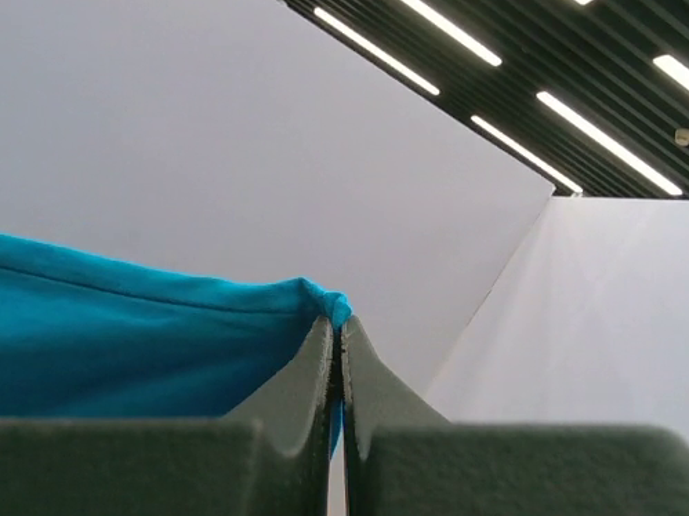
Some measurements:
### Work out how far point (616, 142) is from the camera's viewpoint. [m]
Approximately 3.309 meters.

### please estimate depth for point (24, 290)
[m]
The depth is 0.139 meters.

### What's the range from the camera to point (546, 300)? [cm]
66.4 centimeters or so.

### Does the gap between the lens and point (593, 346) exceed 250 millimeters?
yep

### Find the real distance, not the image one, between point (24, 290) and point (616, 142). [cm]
About 369.2 centimeters.

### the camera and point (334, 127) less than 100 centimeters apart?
yep

